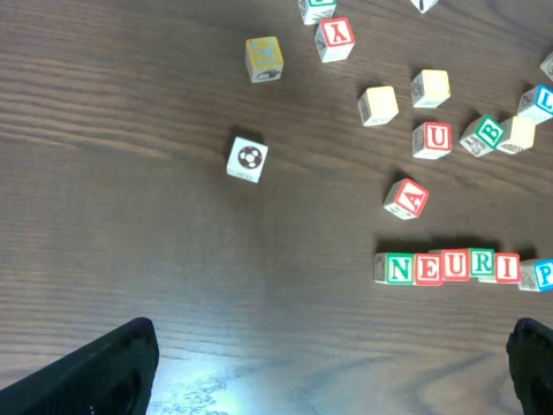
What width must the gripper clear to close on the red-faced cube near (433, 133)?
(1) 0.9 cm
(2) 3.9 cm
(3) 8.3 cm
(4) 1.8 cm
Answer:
(2) 3.9 cm
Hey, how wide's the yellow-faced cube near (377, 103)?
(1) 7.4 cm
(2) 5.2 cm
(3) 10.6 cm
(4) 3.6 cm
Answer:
(4) 3.6 cm
